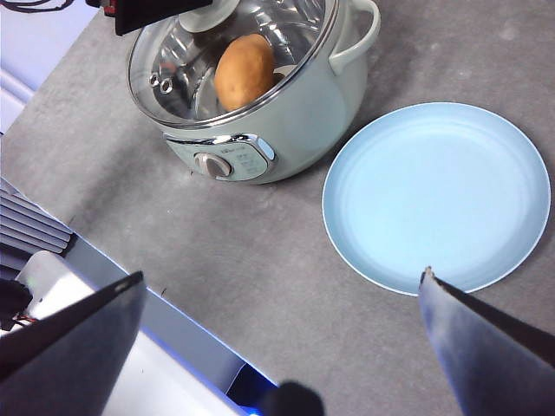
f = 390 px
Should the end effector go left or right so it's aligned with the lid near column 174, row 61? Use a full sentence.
The side of the gripper that the lid near column 174, row 61 is on is the left.

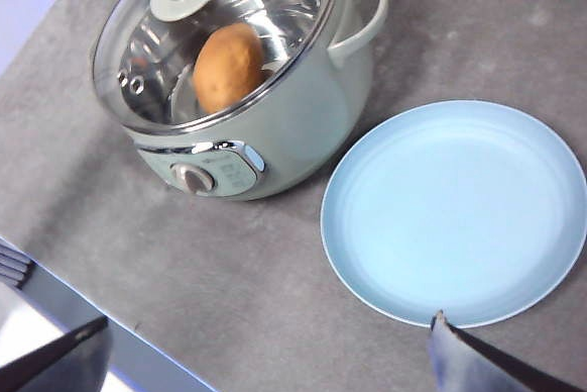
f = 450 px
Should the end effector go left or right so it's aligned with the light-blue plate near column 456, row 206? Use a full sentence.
The side of the gripper that the light-blue plate near column 456, row 206 is on is the right.

